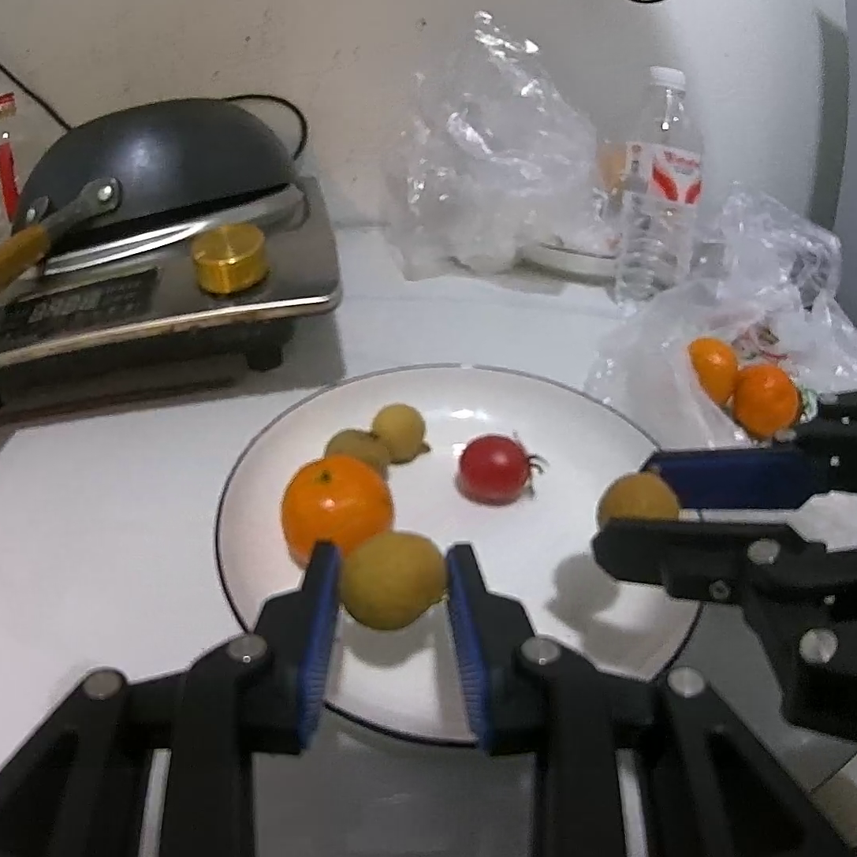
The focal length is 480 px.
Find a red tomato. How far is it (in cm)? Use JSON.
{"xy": [492, 470], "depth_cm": 18.3}
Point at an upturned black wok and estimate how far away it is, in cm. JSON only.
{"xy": [156, 162], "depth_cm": 30.0}
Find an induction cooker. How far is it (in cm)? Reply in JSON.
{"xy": [172, 308], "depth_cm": 22.6}
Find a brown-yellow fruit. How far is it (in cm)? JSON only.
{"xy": [393, 580], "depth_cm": 10.5}
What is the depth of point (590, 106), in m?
0.539
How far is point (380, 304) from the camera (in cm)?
38.4
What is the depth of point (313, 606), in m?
0.093
